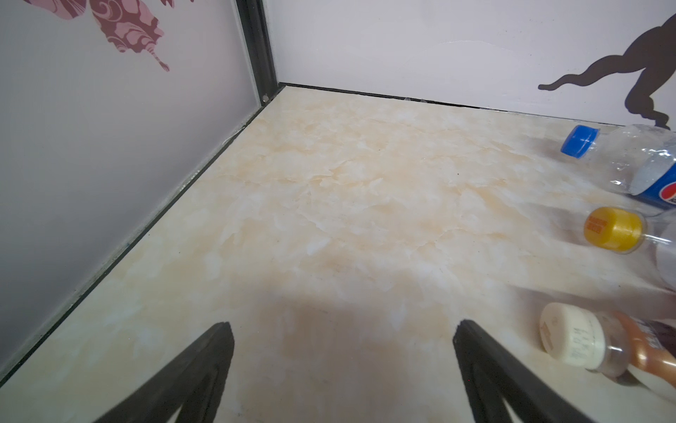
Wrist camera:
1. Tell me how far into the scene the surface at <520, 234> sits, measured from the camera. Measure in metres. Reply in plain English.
About 0.216 meters.
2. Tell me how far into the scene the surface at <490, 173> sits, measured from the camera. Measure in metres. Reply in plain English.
About 0.270 meters.
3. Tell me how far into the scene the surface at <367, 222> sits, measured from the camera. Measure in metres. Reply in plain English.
About 0.225 meters.
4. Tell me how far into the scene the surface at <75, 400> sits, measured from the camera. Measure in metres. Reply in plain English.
About 0.139 meters.
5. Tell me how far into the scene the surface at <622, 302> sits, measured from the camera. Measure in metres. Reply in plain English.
About 0.176 meters.
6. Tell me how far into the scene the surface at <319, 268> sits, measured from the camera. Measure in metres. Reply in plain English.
About 0.194 meters.
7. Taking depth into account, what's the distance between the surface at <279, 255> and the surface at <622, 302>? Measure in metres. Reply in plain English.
approx 0.265 meters
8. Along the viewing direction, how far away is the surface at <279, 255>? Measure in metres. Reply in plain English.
The depth is 0.201 meters.
